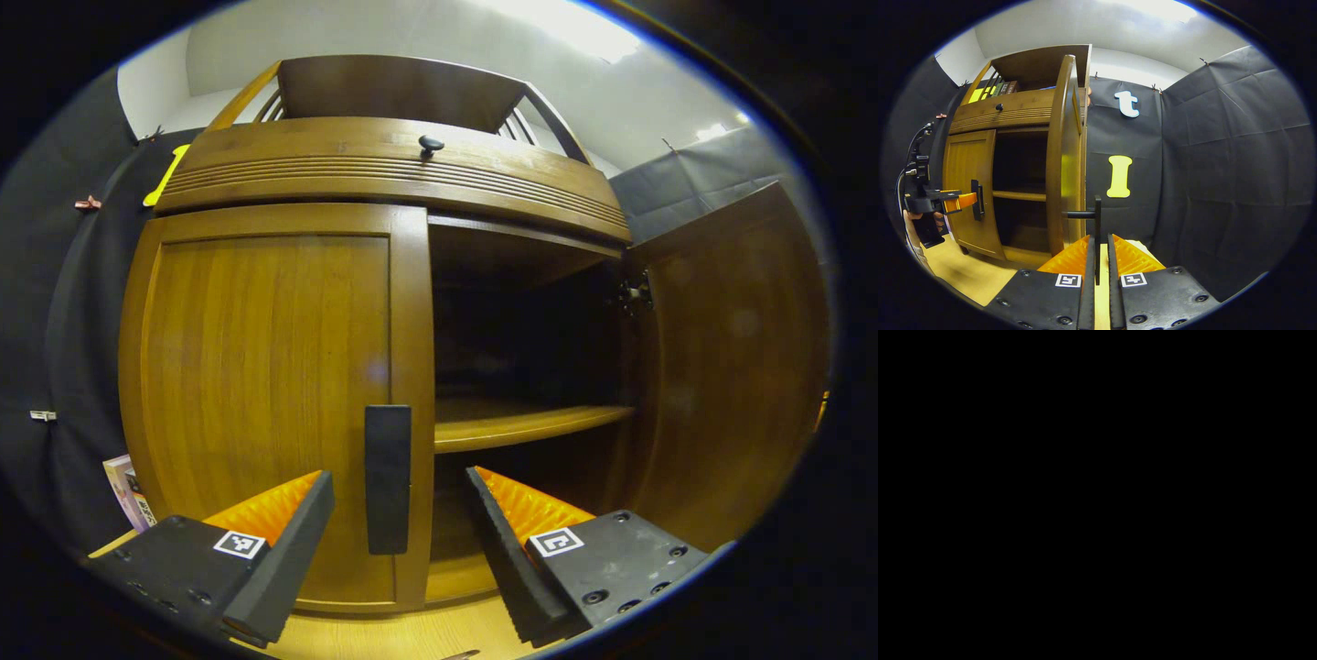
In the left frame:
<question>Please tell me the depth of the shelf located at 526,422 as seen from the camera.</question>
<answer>Looking through the camera, the shelf located at 526,422 is about 28.9 centimetres away.</answer>
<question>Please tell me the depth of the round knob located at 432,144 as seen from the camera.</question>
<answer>Looking through the camera, the round knob located at 432,144 is about 24.1 centimetres away.</answer>
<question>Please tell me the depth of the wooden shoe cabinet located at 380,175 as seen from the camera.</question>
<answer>Looking through the camera, the wooden shoe cabinet located at 380,175 is about 23.7 centimetres away.</answer>
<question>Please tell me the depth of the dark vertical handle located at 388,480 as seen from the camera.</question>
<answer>Looking through the camera, the dark vertical handle located at 388,480 is about 17.0 centimetres away.</answer>
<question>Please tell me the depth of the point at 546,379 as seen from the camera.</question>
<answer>Looking through the camera, the point at 546,379 is about 50.2 centimetres away.</answer>
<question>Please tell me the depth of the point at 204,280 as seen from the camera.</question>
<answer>Looking through the camera, the point at 204,280 is about 18.0 centimetres away.</answer>
